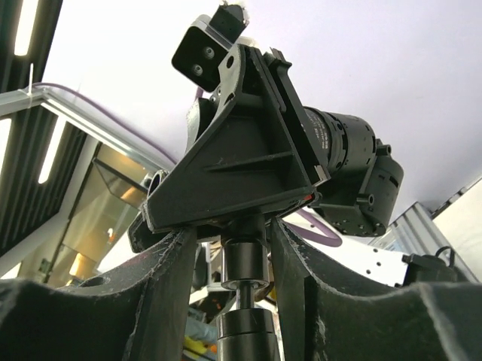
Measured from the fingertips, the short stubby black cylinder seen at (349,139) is 5 in away.
